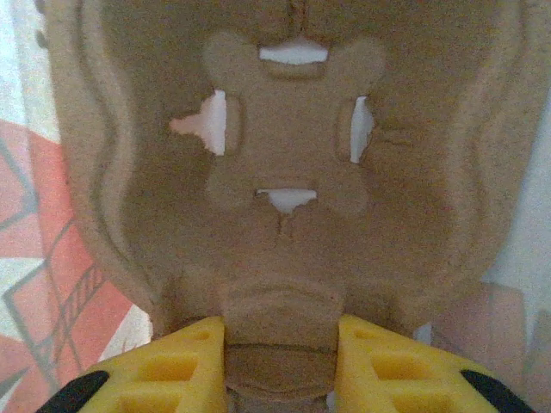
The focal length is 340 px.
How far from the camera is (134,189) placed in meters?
0.077

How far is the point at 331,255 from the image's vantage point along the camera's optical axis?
8.9 centimetres

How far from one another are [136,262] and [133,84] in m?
0.040

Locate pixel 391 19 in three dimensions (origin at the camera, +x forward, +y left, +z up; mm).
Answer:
(82, -28, 47)

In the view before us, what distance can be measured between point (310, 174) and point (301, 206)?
10 millimetres

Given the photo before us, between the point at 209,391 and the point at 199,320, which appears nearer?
the point at 209,391

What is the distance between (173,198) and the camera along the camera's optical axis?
0.090 m

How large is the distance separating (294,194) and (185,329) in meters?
0.050

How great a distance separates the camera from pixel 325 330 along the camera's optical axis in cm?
8.1

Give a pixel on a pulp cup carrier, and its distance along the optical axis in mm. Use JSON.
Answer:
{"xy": [284, 164], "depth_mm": 102}

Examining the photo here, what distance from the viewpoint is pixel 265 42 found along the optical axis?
0.304 feet

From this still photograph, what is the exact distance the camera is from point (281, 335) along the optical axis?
0.263 feet

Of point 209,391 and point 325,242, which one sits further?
point 325,242

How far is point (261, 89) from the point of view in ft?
0.317

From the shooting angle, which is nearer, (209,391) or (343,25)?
(209,391)

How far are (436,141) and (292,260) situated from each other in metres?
0.044

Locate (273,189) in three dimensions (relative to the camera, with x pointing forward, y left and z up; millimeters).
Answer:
(104, 1, 6)

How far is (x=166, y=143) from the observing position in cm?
8.4
